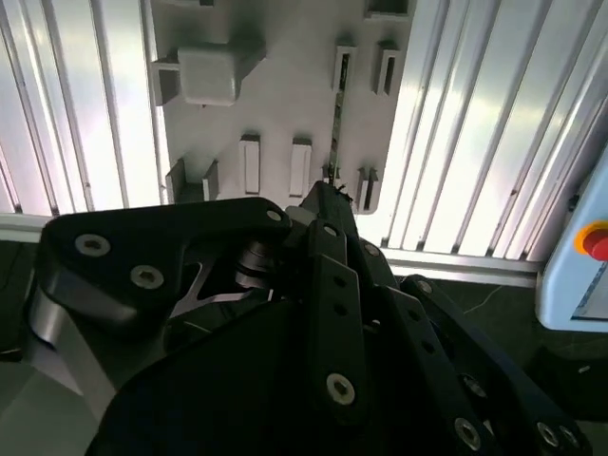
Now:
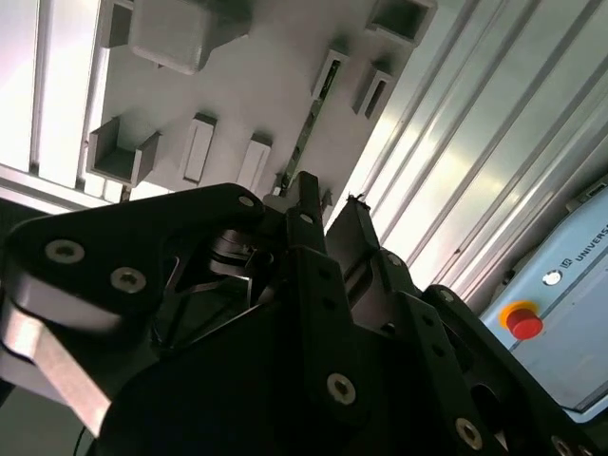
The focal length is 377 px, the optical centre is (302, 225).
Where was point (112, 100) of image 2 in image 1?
[174, 146]
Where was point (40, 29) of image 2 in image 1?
[109, 108]
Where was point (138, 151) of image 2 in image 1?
[204, 180]
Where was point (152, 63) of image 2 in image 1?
[198, 105]
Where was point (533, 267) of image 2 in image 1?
[594, 188]
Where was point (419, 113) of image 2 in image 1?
[436, 74]
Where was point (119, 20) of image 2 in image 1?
[166, 81]
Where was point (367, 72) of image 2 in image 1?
[377, 54]
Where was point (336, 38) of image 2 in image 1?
[341, 35]
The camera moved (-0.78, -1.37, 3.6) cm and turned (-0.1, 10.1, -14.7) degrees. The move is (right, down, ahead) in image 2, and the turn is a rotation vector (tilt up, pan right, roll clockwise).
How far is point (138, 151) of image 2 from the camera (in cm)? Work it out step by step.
Same point in image 1: (204, 180)
Lens distortion: small
Without the rotation = (204, 180) rotated by (0.1, -10.1, 14.7) degrees = (146, 143)
Shift in x = 146 − 138 = 8 px, too small to triangulate
Depth by eye ≈ 27.4 cm
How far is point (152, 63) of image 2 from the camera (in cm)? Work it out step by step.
Same point in image 1: (198, 105)
Lens distortion: small
Without the rotation = (198, 105) rotated by (0.1, -10.1, 14.7) degrees = (160, 64)
Shift in x = 160 − 152 = 8 px, too small to triangulate
Depth by eye ≈ 27.7 cm
